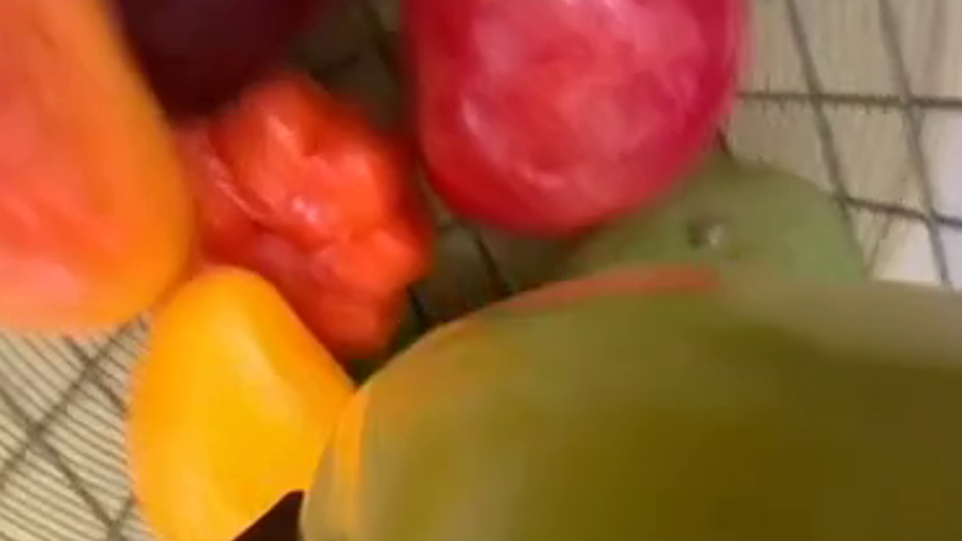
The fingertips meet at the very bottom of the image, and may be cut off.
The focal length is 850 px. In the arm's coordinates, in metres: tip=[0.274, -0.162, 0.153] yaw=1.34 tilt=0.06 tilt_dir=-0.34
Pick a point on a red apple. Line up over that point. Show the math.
Red apple: at (575, 1)
Spot straight below the gripper: (412, 287)
Error right in the picture ~ 0.030 m
Error up in the picture ~ 0.065 m
Picture right, in the arm's axes = (cos(yaw), sin(yaw)) = (cos(1.34), sin(1.34)) = (0.229, 0.973)
Picture up, in the arm's axes = (-sin(yaw), cos(yaw)) = (-0.973, 0.229)
Move = error right * picture right + error up * picture up = 0.030 * (0.229, 0.973) + 0.065 * (-0.973, 0.229) = (-0.056, 0.044) m
Target = tip + move = (0.274, -0.162) + (-0.056, 0.044) = (0.218, -0.118) m
Length of the move = sqrt((-0.056)**2 + 0.044**2) = 0.071 m
Lined up already (within 0.02 m)? 0.071 >= 0.02, so no
